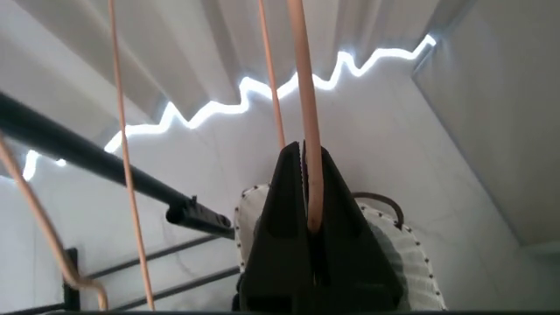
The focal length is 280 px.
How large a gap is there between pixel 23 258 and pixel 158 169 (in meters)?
0.613

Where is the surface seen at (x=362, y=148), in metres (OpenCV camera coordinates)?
(0.344, -0.035, 1.150)

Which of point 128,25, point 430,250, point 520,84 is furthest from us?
point 430,250

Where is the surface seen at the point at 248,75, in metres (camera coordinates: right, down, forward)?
(-0.109, -0.314, 1.103)

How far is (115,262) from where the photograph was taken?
108.2cm

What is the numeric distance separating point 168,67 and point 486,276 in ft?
4.168

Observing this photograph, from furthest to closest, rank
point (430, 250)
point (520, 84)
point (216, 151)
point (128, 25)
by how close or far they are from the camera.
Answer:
point (216, 151) > point (430, 250) > point (520, 84) > point (128, 25)

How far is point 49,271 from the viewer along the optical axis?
3.557 feet

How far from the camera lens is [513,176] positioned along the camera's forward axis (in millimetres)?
937

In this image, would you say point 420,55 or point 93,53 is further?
point 420,55

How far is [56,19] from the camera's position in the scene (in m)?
0.631

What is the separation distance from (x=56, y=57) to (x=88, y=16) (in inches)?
6.82

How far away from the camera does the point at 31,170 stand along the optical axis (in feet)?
3.918

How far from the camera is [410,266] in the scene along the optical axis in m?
0.662

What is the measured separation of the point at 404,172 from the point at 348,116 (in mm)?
316

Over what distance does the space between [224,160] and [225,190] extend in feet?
0.407

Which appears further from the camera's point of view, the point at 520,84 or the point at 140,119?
the point at 140,119

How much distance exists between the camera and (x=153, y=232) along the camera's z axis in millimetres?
1109

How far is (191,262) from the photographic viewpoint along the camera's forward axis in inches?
42.08

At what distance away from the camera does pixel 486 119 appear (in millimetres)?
977

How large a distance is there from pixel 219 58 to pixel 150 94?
0.353 m

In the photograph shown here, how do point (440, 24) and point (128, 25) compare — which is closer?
point (128, 25)

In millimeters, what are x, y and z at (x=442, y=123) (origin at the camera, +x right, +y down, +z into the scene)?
(677, -136, 1160)
